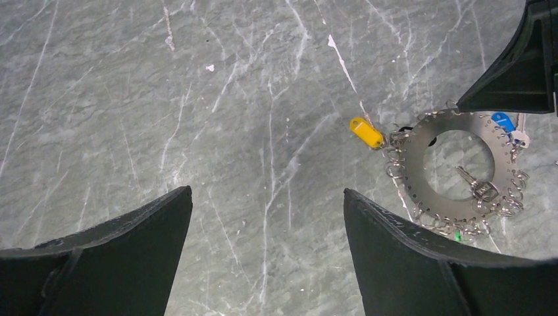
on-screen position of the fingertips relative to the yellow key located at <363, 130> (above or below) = below
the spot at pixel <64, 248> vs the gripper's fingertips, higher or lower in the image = lower
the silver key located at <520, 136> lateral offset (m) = 0.316 to the right
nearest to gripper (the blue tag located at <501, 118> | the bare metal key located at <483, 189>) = bare metal key
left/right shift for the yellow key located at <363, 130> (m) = 0.114 to the right
